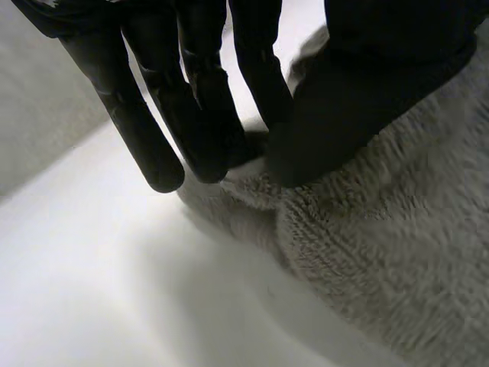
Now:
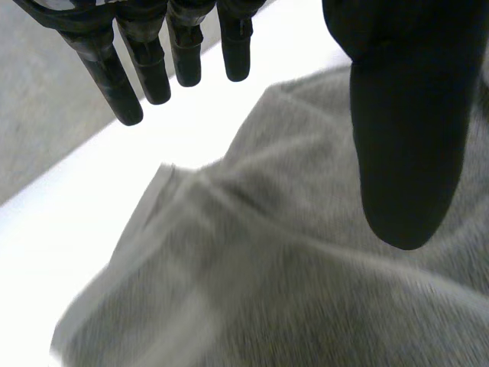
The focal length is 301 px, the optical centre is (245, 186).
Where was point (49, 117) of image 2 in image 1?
[16, 120]
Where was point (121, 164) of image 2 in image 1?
[128, 169]
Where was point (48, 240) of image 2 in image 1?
[30, 282]
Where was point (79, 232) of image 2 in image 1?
[84, 265]
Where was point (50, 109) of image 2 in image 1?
[17, 110]
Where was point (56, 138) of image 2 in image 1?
[27, 148]
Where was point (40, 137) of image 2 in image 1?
[4, 147]
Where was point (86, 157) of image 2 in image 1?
[71, 168]
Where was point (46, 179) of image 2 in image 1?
[14, 201]
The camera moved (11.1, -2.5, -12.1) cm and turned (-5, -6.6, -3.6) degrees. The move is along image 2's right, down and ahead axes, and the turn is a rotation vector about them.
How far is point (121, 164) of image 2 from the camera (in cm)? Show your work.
In image 1: (128, 169)
Lens distortion: small
With the camera's turn undone = (128, 169) rotated by (5, 6.6, 3.6) degrees = (168, 137)
Disparity in x = 168 − 121 = 47 px
Pixels from centre = 168 − 245 = -77 px
Depth = (focal length × move right − pixels from centre × move ahead) / disparity = (301 × 11.1 − (-77) × (-12.1)) / 47 = (3341.1 − 931.7) / 47 = 2409.4 / 47 = 51.3 cm
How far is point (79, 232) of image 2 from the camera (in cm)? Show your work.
In image 1: (84, 265)
Lens distortion: small
With the camera's turn undone = (84, 265) rotated by (5, 6.6, 3.6) degrees = (125, 226)
Disparity in x = 125 − 79 = 46 px
Pixels from centre = 125 − 245 = -120 px
Depth = (focal length × move right − pixels from centre × move ahead) / disparity = (301 × 11.1 − (-120) × (-12.1)) / 46 = (3341.1 − 1452) / 46 = 1889.1 / 46 = 41.1 cm
